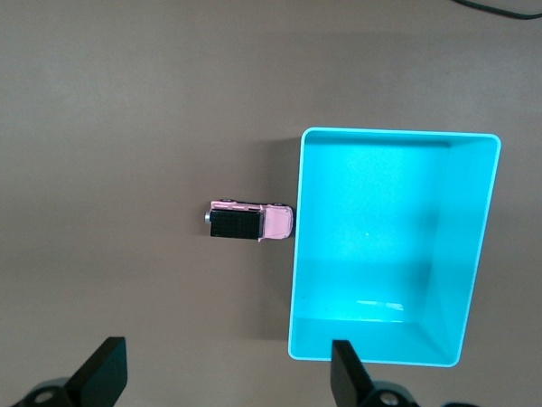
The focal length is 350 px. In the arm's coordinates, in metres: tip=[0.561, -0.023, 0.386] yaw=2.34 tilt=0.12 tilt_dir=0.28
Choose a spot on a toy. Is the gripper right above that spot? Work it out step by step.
Toy: pixel (247, 221)
Spot straight below the gripper: (258, 208)
Gap right in the picture ≈ -0.016 m
Gap up in the picture ≈ -0.018 m
Picture right, in the arm's axes = (cos(yaw), sin(yaw)) = (cos(2.34), sin(2.34)) = (-0.696, 0.718)
Picture up, in the arm's axes = (-sin(yaw), cos(yaw)) = (-0.718, -0.696)
Move = gap right × picture right + gap up × picture up = -0.016 × (-0.696, 0.718) + (-0.018) × (-0.718, -0.696) = (0.024, 0.001) m
New position = tip + move = (0.561, -0.023) + (0.024, 0.001) = (0.585, -0.022) m
Length of the move = √(0.024² + 0.001²) = 0.024 m
Lined up (within 0.02 m)? 0.024 ≥ 0.02, so no
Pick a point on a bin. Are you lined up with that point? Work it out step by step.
Bin: pixel (470, 235)
Spot straight below the gripper: (258, 208)
Gap right in the picture ≈ 0.271 m
Gap up in the picture ≈ -0.027 m
Picture right, in the arm's axes = (cos(yaw), sin(yaw)) = (cos(2.34), sin(2.34)) = (-0.696, 0.718)
Picture up, in the arm's axes = (-sin(yaw), cos(yaw)) = (-0.718, -0.696)
Move = gap right × picture right + gap up × picture up = 0.271 × (-0.696, 0.718) + (-0.027) × (-0.718, -0.696) = (-0.169, 0.213) m
New position = tip + move = (0.561, -0.023) + (-0.169, 0.213) = (0.392, 0.190) m
Length of the move = √((-0.169)² + 0.213²) = 0.272 m
Lined up (within 0.02 m)? 0.272 ≥ 0.02, so no
